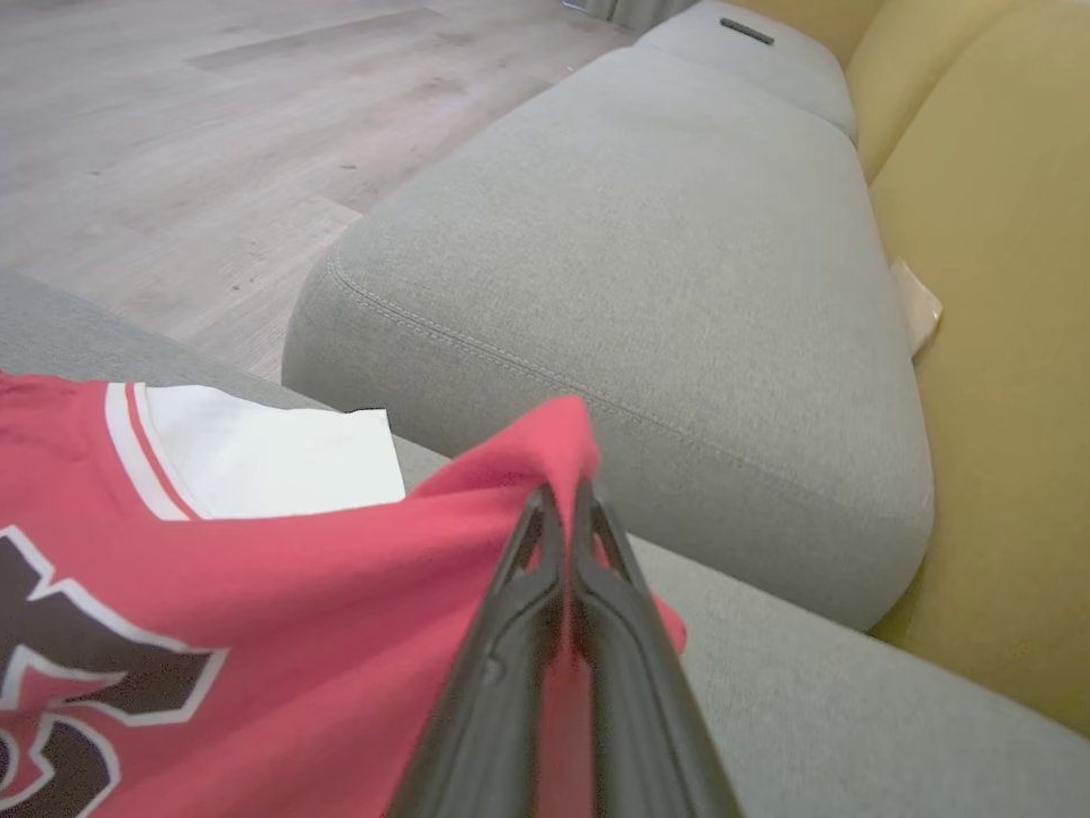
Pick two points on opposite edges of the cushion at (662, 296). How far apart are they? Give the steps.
True span ≈ 50.7 cm
Opposite edges: (404, 187), (917, 405)
Span in the image = √((917 − 404)² + (405 − 187)²) = 557 px
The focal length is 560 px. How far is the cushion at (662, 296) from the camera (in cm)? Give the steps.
Depth = focal length × true span / span in the image = 560 × 50.7 / 557 = 51.0 cm
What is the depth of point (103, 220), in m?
0.885
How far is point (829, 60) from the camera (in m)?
1.653
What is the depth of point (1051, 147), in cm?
56.9
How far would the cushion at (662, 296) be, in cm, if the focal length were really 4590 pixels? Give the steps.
Depth = focal length × true span / span in the image = 4590 × 50.7 / 557 = 417.8 cm
